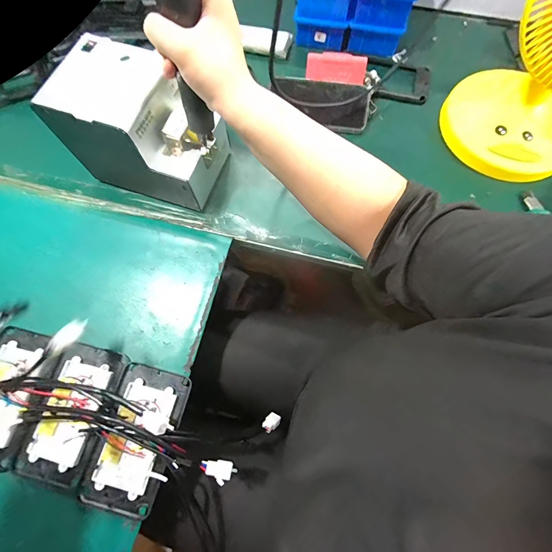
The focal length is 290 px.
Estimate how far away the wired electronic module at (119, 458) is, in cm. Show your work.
Edges: (158, 369), (111, 511)
Physical size ≈ 17.2 cm
Size in pixels = √((158 − 111)² + (511 − 369)²) = 150 px
Distance = focal length × physical size ÷ size in pixels = 290 × 17.2 ÷ 150 = 33.3 cm
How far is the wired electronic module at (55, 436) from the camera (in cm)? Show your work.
Edges: (100, 348), (41, 482)
Physical size ≈ 17.0 cm
Size in pixels = √((100 − 41)² + (482 − 348)²) = 146 px
Distance = focal length × physical size ÷ size in pixels = 290 × 17.0 ÷ 146 = 33.8 cm
